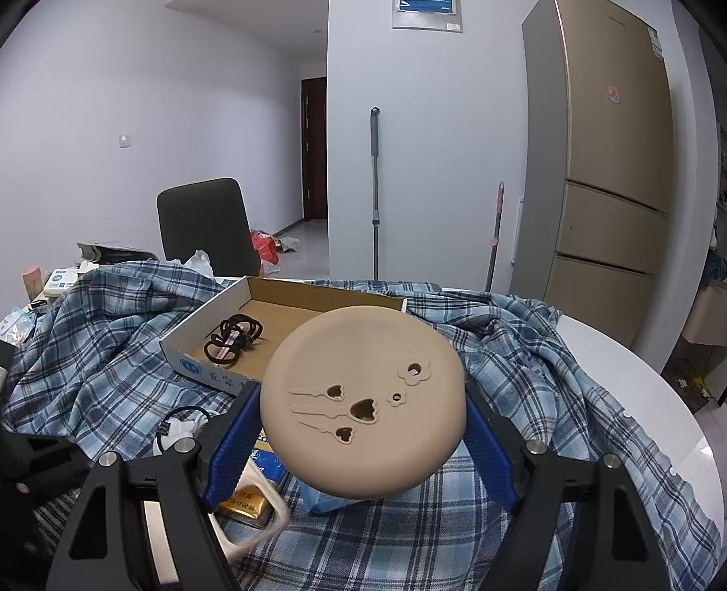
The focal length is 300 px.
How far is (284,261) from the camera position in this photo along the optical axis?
9.141 ft

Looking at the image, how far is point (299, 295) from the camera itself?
0.413 m

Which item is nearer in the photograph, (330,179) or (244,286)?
(244,286)

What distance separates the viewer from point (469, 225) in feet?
4.331

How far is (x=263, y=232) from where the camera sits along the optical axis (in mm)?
3168

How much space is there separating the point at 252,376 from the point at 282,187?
11.878 feet

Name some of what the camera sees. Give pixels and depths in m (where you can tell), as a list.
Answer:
- gold pack (246,508): 0.145 m
- plaid cloth (95,352)
- shallow box (282,299): 0.422 m
- blue packet (330,501)

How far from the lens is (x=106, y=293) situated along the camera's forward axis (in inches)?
12.93

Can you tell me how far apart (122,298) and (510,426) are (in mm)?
491

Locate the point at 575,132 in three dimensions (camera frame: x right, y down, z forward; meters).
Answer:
(0.670, -0.521, 0.640)

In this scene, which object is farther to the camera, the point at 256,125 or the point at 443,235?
the point at 256,125

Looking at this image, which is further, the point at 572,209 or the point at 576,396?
the point at 572,209

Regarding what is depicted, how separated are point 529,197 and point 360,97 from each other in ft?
2.953

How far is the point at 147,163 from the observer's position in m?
1.432

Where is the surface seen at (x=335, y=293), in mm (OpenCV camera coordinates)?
(-37, -3, 395)

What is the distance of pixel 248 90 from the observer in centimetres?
230.6

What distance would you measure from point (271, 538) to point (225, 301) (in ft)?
1.023

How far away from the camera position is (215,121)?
1.999 meters
